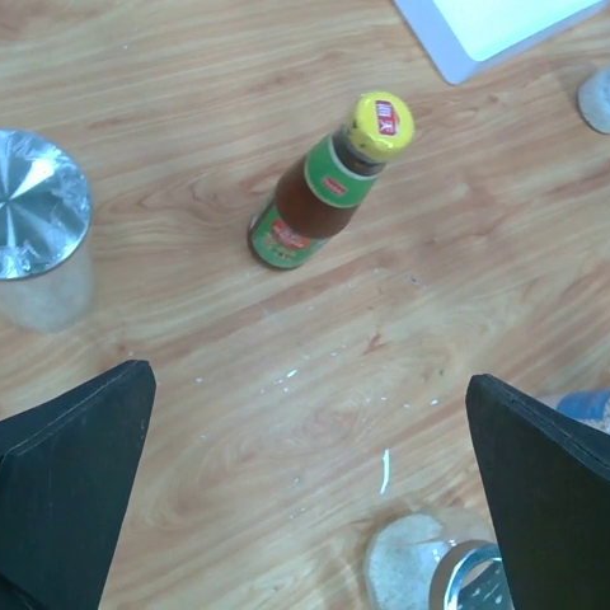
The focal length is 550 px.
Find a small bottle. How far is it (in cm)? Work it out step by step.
Location: (320, 191)
Endpoints: (305, 155), (356, 206)
Apparent size = sqrt((356 - 305)**2 + (206 - 155)**2) = 72 px
Physical size ~ 4.1 cm
Depth = focal length * physical size / apparent size = 550 * 4.1 / 72 = 31.3 cm
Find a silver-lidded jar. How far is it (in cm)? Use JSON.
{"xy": [1, 191], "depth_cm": 23.3}
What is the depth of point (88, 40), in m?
0.422
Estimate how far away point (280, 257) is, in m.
0.399
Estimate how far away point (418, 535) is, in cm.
37.5
